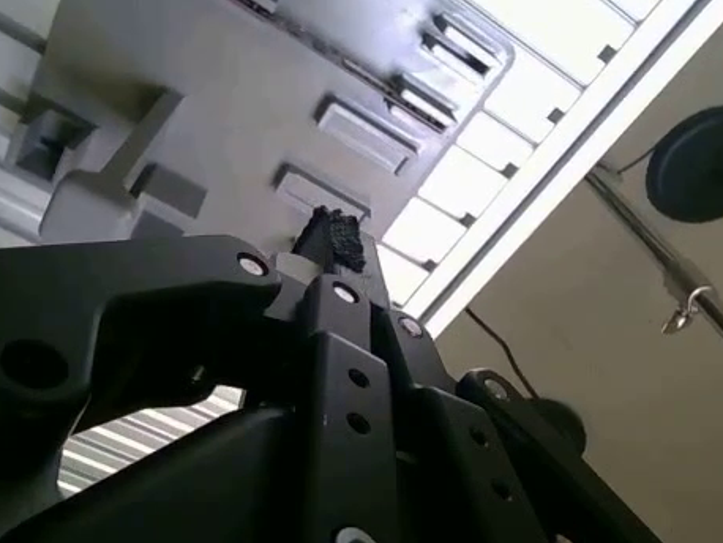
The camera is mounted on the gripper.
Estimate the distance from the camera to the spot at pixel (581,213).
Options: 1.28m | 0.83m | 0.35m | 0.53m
1.28m

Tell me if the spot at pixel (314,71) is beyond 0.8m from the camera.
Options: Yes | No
No

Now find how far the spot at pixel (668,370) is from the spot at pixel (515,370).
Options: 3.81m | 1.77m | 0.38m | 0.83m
0.38m

